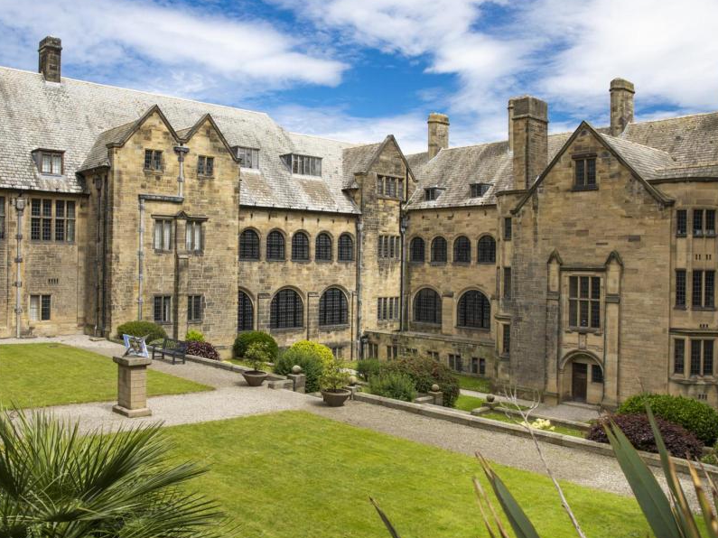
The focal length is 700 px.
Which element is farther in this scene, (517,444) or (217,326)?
(217,326)

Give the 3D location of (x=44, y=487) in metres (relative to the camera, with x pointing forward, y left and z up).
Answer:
(6.13, 2.85, -1.98)

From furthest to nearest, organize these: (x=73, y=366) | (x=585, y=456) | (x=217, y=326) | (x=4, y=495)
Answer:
(x=217, y=326)
(x=73, y=366)
(x=585, y=456)
(x=4, y=495)

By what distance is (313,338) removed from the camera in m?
43.5

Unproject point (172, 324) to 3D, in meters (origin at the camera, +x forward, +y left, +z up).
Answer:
(36.03, 9.79, -2.92)

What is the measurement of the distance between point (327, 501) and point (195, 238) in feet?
86.1

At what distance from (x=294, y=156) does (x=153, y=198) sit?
11.7 metres

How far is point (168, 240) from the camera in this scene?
36150mm

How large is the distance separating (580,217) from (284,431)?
62.4 feet

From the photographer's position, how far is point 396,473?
1499 centimetres

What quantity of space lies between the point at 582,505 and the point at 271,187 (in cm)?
3140

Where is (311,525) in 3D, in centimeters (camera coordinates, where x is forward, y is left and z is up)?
(1180, 82, -436)

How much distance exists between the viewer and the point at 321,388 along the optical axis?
22.5m

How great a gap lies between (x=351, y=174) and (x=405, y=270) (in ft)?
24.7

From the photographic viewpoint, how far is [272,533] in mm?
11374

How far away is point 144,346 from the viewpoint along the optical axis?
24.1 metres

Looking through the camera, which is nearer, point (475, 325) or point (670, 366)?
point (670, 366)

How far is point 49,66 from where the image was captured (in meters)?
37.7

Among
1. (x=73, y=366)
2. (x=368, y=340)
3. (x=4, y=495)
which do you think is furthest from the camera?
(x=368, y=340)

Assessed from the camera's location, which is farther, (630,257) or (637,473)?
(630,257)

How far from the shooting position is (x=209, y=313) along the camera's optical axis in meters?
37.4

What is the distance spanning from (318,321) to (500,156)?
15.8 meters

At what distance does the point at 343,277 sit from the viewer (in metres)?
45.1
